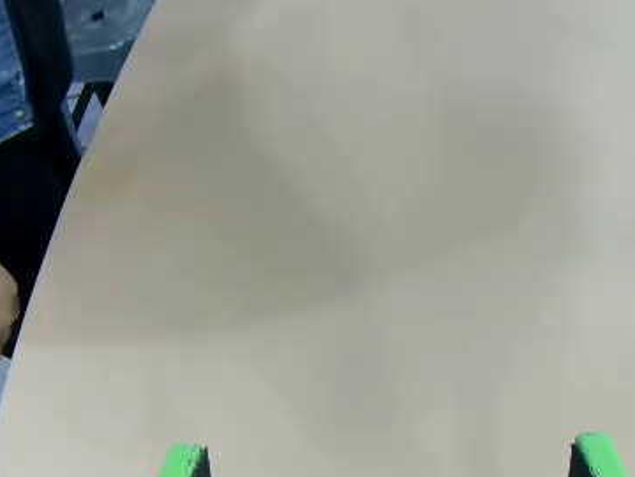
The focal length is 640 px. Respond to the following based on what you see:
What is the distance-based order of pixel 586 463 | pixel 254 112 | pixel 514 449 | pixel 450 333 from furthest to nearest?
pixel 254 112, pixel 450 333, pixel 514 449, pixel 586 463

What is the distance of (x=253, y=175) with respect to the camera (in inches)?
17.66

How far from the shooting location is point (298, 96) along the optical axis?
1.592 feet

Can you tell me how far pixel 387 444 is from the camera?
340 mm

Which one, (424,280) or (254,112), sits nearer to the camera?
(424,280)

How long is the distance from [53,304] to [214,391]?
134 millimetres

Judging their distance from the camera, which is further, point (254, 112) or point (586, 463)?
point (254, 112)

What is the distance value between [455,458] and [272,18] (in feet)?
1.29

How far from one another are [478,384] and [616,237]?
144mm

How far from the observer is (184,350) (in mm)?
383

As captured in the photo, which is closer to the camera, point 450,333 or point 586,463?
point 586,463

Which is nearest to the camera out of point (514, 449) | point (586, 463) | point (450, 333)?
point (586, 463)

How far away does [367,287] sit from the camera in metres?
0.39

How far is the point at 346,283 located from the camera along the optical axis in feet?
1.30

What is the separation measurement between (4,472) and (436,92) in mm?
404

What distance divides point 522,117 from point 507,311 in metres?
0.16

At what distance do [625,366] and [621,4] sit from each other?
36.3 centimetres

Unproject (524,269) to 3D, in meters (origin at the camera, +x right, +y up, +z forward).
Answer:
(0.131, -0.019, 0.390)

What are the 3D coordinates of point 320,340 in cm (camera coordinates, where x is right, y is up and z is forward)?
(0.1, -6.0, 37.7)

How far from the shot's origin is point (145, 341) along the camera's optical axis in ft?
1.27

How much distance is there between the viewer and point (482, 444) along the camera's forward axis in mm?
334

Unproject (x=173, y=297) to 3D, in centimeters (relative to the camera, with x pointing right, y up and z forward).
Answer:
(-9.3, -3.7, 40.3)

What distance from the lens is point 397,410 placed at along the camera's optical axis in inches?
13.77
